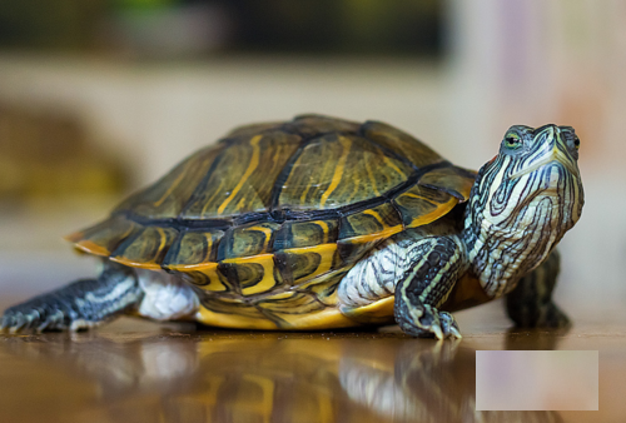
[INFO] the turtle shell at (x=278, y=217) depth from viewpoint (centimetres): 32.5
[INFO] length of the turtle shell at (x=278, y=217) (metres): 0.150
